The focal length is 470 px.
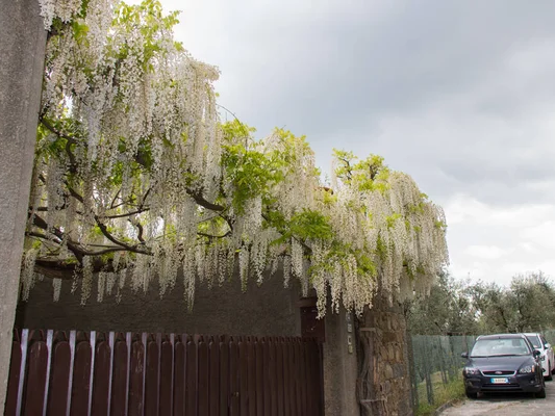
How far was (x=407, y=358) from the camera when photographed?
7908 mm

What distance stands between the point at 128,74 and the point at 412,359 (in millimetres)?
7448

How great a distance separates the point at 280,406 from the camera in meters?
4.66

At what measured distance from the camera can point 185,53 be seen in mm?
3744

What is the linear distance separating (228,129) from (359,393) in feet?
12.2

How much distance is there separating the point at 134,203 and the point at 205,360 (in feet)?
8.59

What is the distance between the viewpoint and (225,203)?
5.07 metres

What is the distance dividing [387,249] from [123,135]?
391 cm

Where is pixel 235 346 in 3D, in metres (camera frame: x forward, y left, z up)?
(4.14, 0.37, -1.23)

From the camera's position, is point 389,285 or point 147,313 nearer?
point 389,285

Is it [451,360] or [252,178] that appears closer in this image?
[252,178]

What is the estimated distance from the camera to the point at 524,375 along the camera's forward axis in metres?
9.86

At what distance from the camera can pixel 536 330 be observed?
1085 inches

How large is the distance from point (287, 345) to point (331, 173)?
2515 millimetres

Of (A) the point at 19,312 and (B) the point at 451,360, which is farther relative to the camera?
(B) the point at 451,360

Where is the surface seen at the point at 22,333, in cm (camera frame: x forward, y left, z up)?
(233, 127, -62)

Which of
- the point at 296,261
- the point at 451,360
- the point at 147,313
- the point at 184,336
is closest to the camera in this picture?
the point at 184,336

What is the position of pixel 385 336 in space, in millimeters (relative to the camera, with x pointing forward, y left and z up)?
(6929, -1614, -1916)

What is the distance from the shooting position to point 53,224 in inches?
186

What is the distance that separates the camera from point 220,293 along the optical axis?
7295 millimetres

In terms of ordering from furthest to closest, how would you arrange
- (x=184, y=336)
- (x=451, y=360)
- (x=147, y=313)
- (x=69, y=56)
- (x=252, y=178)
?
(x=451, y=360), (x=147, y=313), (x=252, y=178), (x=184, y=336), (x=69, y=56)

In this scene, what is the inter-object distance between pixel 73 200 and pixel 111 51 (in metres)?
2.29

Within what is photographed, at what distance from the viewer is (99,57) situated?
3.01 m
